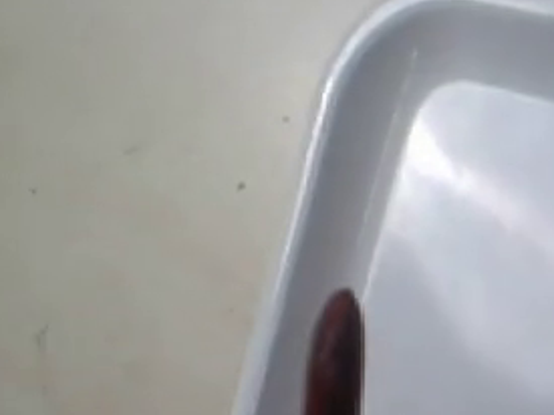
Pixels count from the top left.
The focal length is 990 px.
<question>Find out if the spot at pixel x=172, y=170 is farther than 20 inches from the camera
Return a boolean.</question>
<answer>false</answer>
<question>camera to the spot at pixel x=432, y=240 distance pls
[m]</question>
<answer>approximately 0.186 metres</answer>
